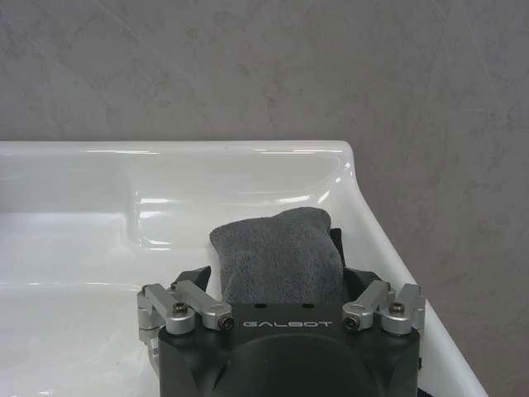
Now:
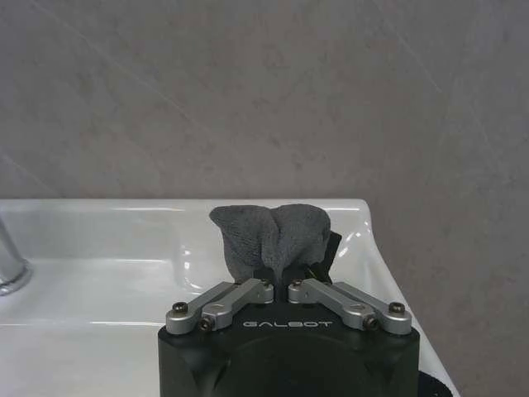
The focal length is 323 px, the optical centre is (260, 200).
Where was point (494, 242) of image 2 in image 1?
[485, 192]
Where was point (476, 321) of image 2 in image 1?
[460, 277]
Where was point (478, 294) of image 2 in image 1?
[465, 248]
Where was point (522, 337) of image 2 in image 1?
[504, 292]
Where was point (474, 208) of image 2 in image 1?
[466, 153]
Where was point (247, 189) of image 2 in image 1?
[212, 130]
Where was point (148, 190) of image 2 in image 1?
[95, 131]
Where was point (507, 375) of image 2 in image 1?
[485, 331]
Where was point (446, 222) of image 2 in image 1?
[436, 168]
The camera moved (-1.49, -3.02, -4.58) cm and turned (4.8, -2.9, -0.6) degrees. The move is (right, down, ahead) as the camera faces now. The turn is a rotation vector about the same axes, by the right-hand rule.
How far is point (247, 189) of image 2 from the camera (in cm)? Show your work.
In image 1: (212, 130)
Lens distortion: small
With the camera's turn undone = (212, 130) rotated by (-4.8, 2.9, 0.6) degrees = (230, 158)
Parallax in y = 158 - 189 = -31 px
Pixels from centre = 158 - 200 = -42 px
Depth = (focal length * move down - pixels from centre * move ahead) / parallax = (323 * (-3.02) - (-42) * (-4.58)) / (-31) = (-975.46 - 192.36) / (-31) = -1167.82 / (-31) = 37.7 cm
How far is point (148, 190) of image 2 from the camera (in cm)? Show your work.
In image 1: (95, 131)
Lens distortion: small
With the camera's turn undone = (95, 131) rotated by (-4.8, 2.9, 0.6) degrees = (118, 159)
Parallax in y = 159 - 190 = -31 px
Pixels from centre = 159 - 200 = -41 px
Depth = (focal length * move down - pixels from centre * move ahead) / parallax = (323 * (-3.02) - (-41) * (-4.58)) / (-31) = (-975.46 - 187.78) / (-31) = -1163.24 / (-31) = 37.5 cm
